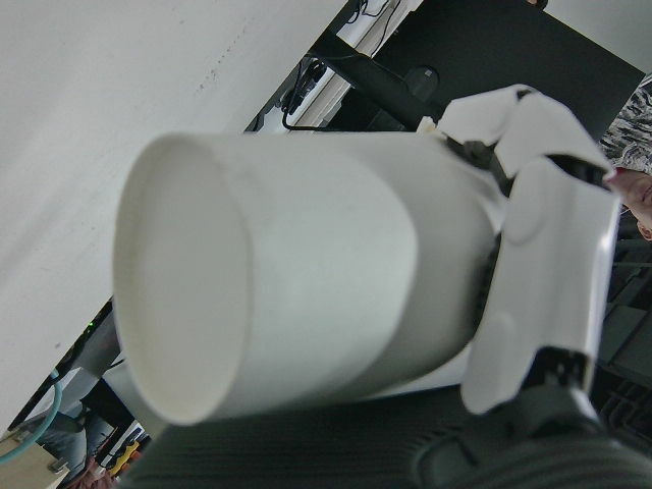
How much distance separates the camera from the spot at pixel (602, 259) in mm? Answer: 89 mm
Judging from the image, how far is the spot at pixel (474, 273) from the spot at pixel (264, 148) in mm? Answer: 52 mm
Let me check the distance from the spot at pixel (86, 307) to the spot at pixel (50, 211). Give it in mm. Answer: 168 mm
